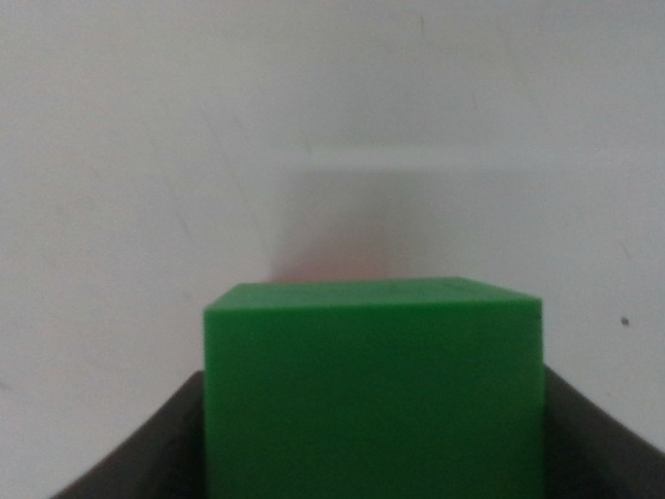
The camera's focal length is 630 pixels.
Let me check the distance from the point at (463, 85) to the point at (204, 424). I need it in mm. Number only.
201
Can you tell how far the point at (597, 270) is from the camera (mm)? Number only.
256
So how far away from us is the point at (463, 85) in this picture (mm)? Number only.
258
Who's closer to the camera, the point at (204, 424) or the point at (333, 128)?
point at (204, 424)
Estimate, in the real 3D scene, the distance from the point at (428, 194) to the point at (344, 51). I need it in mm. Number only.
68
